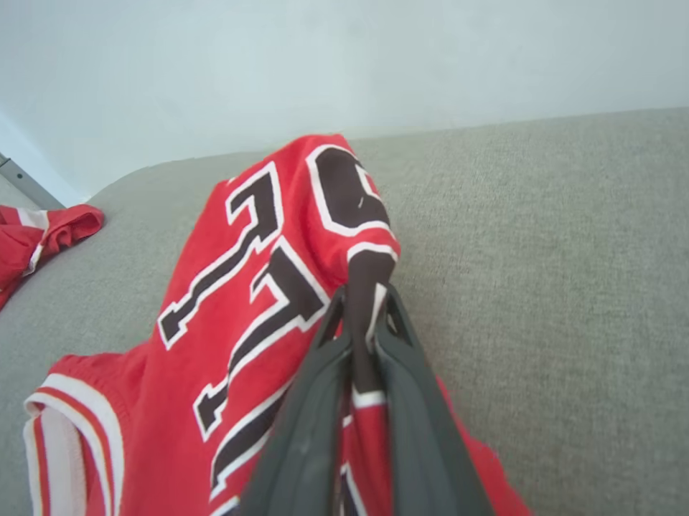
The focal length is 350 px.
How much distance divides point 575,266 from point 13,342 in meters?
0.420

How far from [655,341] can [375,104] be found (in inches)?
16.35

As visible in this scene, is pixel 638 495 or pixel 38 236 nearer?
pixel 638 495

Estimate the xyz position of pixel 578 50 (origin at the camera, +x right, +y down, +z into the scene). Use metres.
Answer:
(0.231, -0.207, 0.322)

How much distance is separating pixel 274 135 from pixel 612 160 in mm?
477

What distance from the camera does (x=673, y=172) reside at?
0.568 ft

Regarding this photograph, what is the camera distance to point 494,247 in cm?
18.0

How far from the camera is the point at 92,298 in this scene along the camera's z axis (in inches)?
11.67

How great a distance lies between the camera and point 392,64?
1.339 ft

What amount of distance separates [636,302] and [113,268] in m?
0.366

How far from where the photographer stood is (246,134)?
0.590 m

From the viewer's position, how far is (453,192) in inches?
8.80

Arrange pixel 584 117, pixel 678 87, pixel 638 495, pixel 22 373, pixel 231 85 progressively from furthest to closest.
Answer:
pixel 231 85 → pixel 678 87 → pixel 22 373 → pixel 584 117 → pixel 638 495

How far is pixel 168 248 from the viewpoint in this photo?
30.1 cm

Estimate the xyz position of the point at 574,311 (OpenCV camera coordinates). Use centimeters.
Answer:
(9.9, 2.3, 14.2)

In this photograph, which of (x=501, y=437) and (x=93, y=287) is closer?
(x=501, y=437)

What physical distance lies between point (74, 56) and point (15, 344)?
0.552 meters

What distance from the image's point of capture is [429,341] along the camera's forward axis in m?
0.159

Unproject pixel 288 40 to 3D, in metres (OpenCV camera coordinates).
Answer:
(-0.069, -0.271, 0.440)

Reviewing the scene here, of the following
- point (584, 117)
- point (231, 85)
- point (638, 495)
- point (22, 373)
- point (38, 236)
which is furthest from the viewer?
point (231, 85)

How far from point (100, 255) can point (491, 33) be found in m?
0.441

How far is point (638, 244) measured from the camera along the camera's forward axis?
5.96 inches

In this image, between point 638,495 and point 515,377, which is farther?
point 515,377
